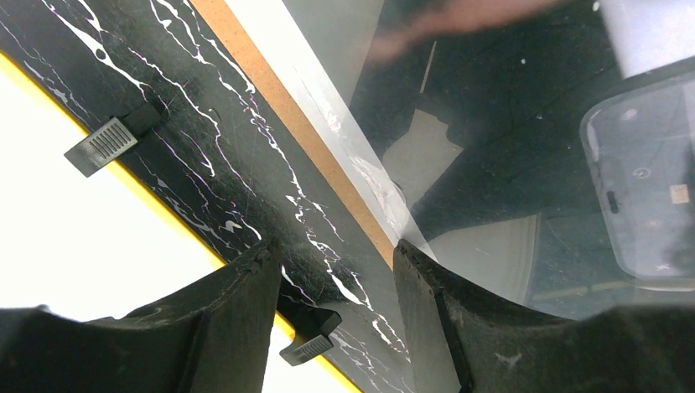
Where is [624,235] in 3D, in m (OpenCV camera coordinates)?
(0.076, 0.011, 0.099)

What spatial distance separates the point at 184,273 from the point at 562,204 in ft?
0.57

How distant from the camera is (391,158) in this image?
118mm

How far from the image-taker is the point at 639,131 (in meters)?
0.08

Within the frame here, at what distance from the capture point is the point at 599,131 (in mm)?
83

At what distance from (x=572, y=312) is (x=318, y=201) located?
0.344 ft

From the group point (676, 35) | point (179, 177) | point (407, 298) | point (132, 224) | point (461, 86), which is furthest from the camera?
point (179, 177)

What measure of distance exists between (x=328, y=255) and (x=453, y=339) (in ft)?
0.39

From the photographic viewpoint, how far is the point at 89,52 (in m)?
0.16

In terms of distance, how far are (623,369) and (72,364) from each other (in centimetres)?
5.6

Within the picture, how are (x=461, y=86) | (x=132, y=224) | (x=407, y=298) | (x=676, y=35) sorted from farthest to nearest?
(x=132, y=224)
(x=407, y=298)
(x=461, y=86)
(x=676, y=35)

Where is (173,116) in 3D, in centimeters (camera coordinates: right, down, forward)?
(-7.8, -3.6, 16.1)

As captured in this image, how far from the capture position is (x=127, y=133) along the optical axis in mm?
145

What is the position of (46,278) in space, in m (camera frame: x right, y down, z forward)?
(-0.142, 0.039, 0.167)

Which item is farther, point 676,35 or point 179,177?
point 179,177

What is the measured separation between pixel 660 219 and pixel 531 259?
0.04 m

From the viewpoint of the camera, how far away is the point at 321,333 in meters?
0.20

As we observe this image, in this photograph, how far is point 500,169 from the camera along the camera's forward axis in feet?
0.34

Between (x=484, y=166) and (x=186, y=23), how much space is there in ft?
0.35

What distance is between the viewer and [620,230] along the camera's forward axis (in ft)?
0.32

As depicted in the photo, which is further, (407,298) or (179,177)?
(179,177)

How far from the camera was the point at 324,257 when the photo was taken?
18.9 cm

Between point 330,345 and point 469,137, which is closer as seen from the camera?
point 469,137
